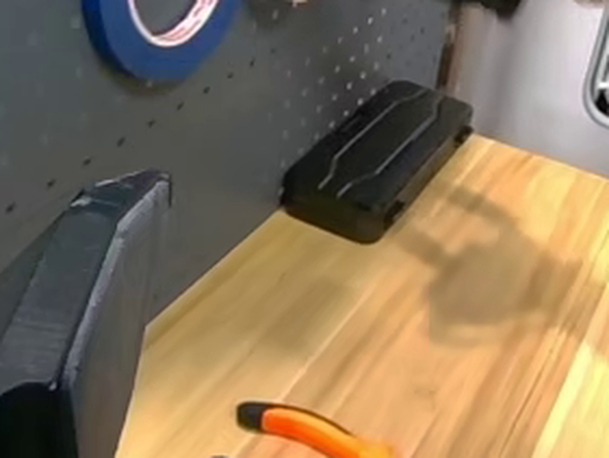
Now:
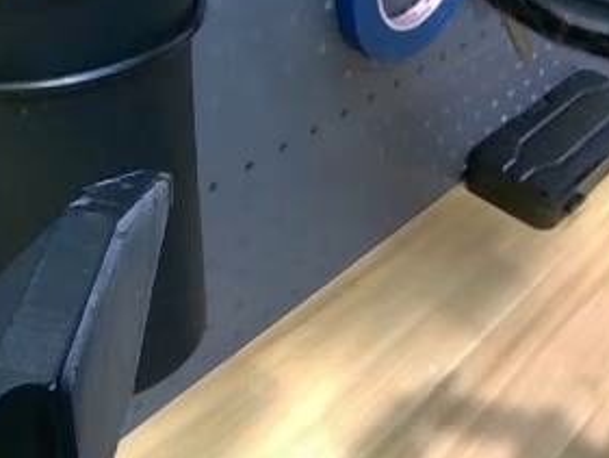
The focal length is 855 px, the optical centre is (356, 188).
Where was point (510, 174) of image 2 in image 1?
[327, 191]
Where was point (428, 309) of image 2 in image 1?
[252, 341]
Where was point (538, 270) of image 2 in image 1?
[365, 285]
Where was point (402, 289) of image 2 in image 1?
[223, 326]
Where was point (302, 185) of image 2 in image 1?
hidden
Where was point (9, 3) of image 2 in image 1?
out of view
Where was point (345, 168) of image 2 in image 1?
hidden
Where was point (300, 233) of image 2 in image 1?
hidden
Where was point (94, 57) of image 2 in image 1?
out of view
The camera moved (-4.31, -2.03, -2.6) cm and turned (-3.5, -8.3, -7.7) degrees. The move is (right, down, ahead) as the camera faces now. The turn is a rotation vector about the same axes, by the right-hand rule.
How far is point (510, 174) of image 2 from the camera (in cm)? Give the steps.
In image 1: (327, 191)
Lens distortion: small
Corrected for the turn = (327, 191) rotated by (3.5, 8.3, 7.7) degrees = (454, 143)
Parallax in x = 454 - 510 = -56 px
Pixels from centre = 454 - 356 = 98 px
Depth = (focal length · move right - pixels from centre · move ahead) / parallax = (855 · (-4.31) - 98 · (-2.6)) / (-56) = (-3685.05 - (-254.8)) / (-56) = -3430.25 / (-56) = 61.3 cm
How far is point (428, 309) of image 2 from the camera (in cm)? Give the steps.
In image 1: (252, 341)
Lens distortion: small
Corrected for the turn = (252, 341) rotated by (3.5, 8.3, 7.7) degrees = (361, 280)
Parallax in x = 361 - 428 = -67 px
Pixels from centre = 361 - 356 = 5 px
Depth = (focal length · move right - pixels from centre · move ahead) / parallax = (855 · (-4.31) - 5 · (-2.6)) / (-67) = (-3685.05 - (-13)) / (-67) = -3672.05 / (-67) = 54.8 cm
